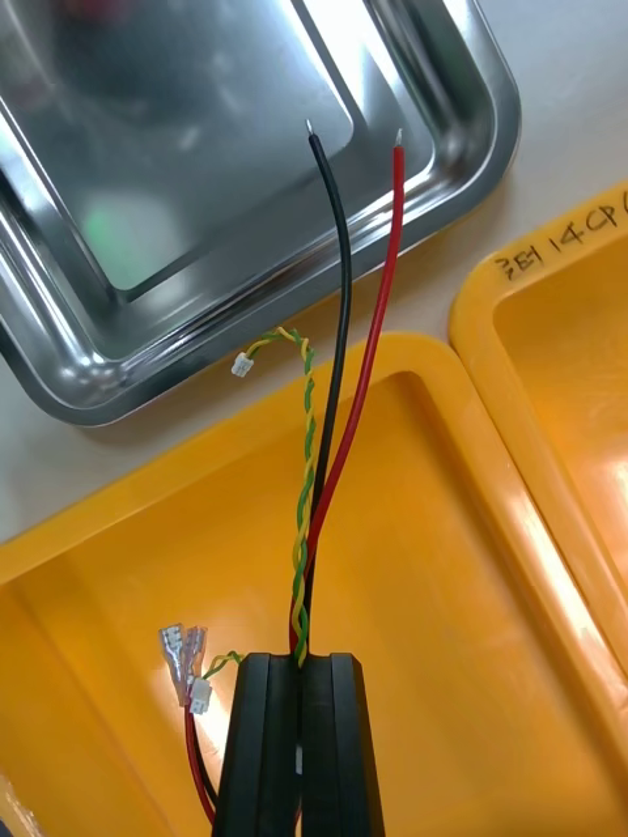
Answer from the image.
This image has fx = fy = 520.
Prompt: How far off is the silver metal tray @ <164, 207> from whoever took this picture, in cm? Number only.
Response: 25.7

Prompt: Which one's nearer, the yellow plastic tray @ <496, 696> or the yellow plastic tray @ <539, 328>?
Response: yellow plastic tray @ <539, 328>

